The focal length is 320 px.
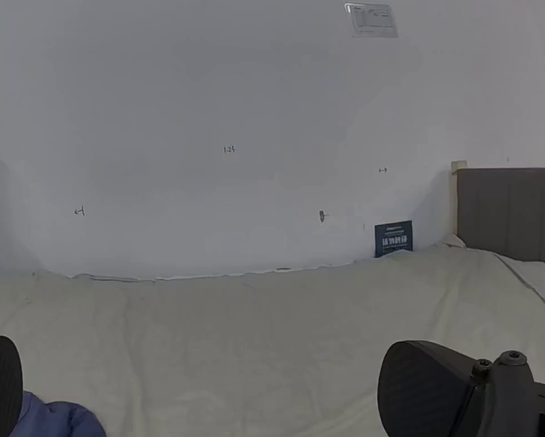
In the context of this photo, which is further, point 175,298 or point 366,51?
point 366,51

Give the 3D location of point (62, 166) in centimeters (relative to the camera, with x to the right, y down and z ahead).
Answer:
(-85.6, -20.2, 110.1)

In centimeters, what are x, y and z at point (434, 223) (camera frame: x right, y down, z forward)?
(70.8, 3.7, 130.4)

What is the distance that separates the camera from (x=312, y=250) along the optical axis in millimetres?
1255

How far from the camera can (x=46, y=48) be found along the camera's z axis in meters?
1.013

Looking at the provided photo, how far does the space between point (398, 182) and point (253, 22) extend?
0.870m

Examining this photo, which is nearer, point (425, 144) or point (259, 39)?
point (259, 39)

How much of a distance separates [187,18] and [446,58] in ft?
3.795

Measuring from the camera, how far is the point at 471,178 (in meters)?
1.093

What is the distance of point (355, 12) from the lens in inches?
45.26

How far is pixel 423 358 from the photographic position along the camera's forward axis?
0.254 ft

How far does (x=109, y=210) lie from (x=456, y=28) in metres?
1.778

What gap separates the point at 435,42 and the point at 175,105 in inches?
46.88

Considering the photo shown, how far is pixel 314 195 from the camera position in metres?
1.229

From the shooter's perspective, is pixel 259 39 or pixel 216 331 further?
pixel 259 39

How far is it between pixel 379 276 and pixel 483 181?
525 millimetres

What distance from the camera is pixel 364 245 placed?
1.278 meters

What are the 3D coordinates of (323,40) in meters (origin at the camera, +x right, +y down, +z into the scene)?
(0.232, -0.699, 1.153)

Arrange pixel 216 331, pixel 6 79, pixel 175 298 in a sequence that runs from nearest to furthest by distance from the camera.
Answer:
1. pixel 216 331
2. pixel 175 298
3. pixel 6 79

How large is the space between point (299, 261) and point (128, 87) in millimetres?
966

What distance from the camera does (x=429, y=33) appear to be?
3.928 feet

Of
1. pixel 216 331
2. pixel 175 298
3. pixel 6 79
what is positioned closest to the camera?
pixel 216 331

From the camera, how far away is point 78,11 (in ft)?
3.301
